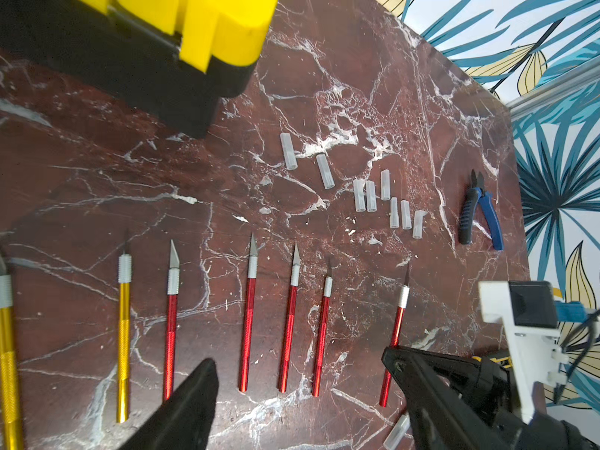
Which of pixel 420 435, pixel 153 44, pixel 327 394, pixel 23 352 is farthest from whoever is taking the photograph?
pixel 327 394

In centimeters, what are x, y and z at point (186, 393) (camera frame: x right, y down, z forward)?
(-3.4, 4.7, 7.6)

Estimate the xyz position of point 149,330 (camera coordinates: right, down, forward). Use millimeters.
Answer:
(-122, 80, 210)

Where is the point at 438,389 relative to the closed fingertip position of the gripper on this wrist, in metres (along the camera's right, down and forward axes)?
(0.037, -0.004, -0.022)

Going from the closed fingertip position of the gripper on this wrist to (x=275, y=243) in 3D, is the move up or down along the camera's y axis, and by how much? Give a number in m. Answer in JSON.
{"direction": "up", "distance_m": 0.031}

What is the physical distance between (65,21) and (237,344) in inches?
9.70

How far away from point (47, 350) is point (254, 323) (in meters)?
0.147

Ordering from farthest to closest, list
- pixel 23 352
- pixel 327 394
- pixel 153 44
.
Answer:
pixel 327 394
pixel 23 352
pixel 153 44

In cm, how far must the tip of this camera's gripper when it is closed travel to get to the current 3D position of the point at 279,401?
19.0

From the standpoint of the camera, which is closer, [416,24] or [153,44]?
[153,44]

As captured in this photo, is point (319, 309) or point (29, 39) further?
point (319, 309)

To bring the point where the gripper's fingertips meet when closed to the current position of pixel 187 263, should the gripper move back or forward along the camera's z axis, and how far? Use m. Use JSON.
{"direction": "forward", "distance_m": 0.135}

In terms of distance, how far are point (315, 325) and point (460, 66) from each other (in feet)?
2.115

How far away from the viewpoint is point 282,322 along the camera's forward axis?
0.857 ft

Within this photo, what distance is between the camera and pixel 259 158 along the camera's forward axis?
0.919ft

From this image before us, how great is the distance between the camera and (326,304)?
281mm

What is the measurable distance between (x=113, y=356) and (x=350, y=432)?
0.245 meters

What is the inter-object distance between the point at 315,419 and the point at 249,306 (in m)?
0.134

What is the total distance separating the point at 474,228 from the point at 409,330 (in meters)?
0.249

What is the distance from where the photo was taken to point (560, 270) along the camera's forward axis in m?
0.533

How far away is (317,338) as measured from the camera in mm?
276

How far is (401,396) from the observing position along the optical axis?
0.315m

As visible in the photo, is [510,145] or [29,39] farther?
[510,145]

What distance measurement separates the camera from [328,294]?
28.4 centimetres

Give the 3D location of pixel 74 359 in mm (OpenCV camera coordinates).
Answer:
(-162, 91, 187)

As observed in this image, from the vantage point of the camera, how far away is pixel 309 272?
0.285 metres

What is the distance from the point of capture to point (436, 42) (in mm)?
524
